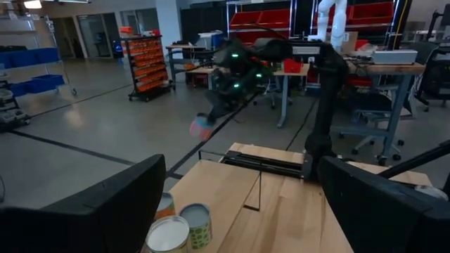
Operator: how far forward must the claw go to be level with the can seen at [195, 213]
Say it as you would aloud.
Robot: twenty-six centimetres
Operator: The can seen at [195, 213] is the target. How far do I shift sideways and vertically to align? Say it as you would aloud.
Robot: seven centimetres to the left and twenty-five centimetres down
